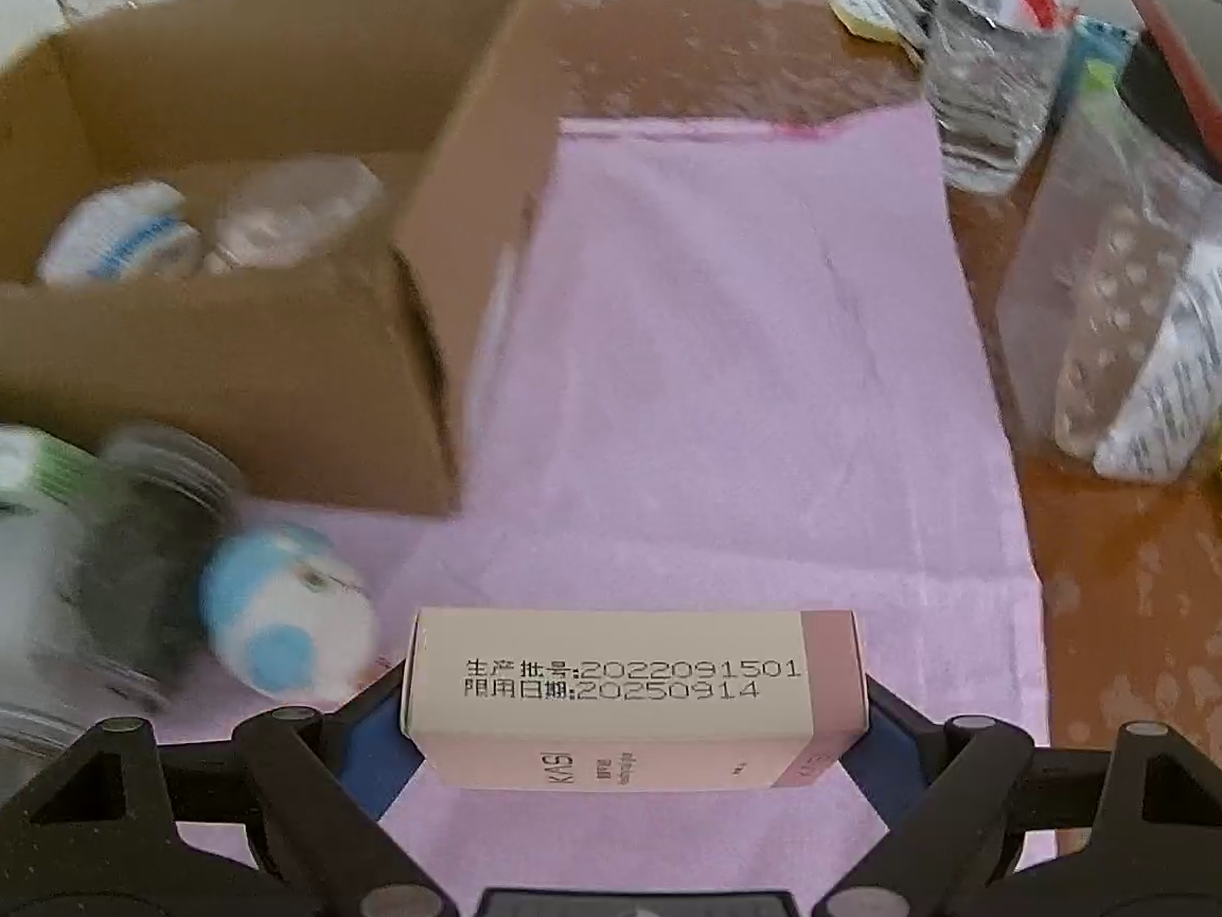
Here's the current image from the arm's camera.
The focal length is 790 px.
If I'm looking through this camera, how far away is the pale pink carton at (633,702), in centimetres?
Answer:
Roughly 11.6 cm
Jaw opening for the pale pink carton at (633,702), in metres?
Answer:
Roughly 0.029 m
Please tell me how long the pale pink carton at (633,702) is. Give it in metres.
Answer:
Roughly 0.072 m
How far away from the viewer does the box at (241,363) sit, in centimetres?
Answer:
Roughly 18.2 cm
